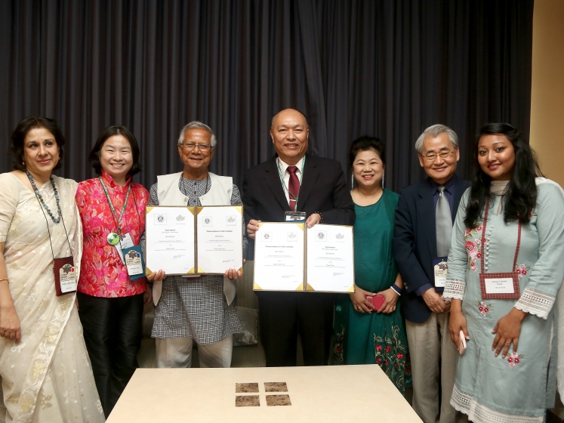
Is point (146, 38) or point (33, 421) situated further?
point (146, 38)

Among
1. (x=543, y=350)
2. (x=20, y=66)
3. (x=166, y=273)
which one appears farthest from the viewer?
(x=20, y=66)

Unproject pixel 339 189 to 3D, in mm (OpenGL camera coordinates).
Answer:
(329, 128, -2372)

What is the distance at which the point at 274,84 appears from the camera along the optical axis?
315 centimetres

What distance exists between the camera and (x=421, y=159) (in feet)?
7.51

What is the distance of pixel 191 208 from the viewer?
2155 millimetres

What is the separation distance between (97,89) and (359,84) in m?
1.95

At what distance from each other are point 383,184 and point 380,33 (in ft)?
3.86

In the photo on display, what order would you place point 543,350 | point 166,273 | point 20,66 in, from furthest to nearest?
point 20,66
point 166,273
point 543,350

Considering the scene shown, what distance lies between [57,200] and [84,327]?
71 cm

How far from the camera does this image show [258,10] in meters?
3.12

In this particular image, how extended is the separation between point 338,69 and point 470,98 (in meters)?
1.10

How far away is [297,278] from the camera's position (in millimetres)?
2058

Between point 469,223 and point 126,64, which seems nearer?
point 469,223

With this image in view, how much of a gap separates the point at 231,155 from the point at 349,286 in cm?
153

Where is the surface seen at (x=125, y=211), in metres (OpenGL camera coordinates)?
(-0.85, 0.00, -2.25)

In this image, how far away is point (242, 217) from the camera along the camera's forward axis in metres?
2.15

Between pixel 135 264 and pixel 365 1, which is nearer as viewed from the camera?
pixel 135 264

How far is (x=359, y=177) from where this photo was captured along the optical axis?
2431 millimetres

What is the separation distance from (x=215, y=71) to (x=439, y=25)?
1769 millimetres

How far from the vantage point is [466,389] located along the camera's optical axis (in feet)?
6.28

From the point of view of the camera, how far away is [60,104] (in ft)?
9.95

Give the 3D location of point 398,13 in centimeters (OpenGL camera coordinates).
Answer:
(89, 151, -316)
